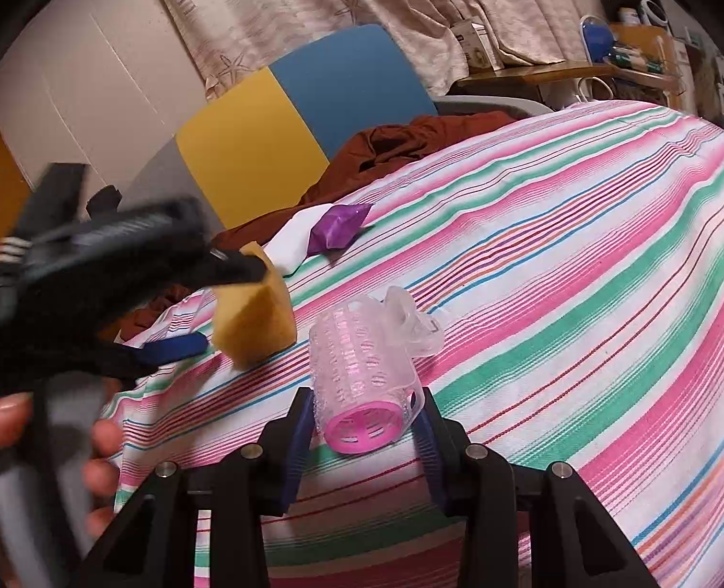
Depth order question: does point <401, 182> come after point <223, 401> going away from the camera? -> yes
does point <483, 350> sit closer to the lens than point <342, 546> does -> no
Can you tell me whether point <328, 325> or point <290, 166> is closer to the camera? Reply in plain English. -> Point <328, 325>, it seems.
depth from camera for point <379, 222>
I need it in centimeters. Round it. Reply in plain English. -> Approximately 26 cm.
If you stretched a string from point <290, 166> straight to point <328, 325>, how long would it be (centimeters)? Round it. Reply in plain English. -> Around 79 cm, point to point.
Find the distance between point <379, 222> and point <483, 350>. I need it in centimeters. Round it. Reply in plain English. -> About 17 cm, straight-line.
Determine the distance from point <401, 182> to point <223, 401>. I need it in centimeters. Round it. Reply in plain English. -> Approximately 28 cm.
